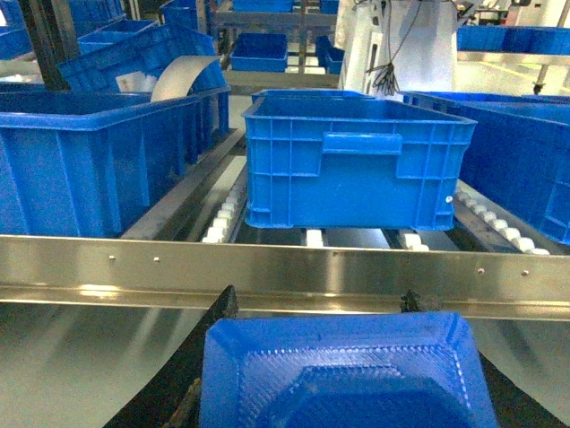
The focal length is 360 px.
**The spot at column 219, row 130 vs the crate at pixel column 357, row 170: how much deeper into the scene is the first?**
Approximately 70.1 cm.

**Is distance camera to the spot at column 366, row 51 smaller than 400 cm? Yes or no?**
Yes

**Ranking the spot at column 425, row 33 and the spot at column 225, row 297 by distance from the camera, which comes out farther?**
The spot at column 425, row 33 lies farther out.

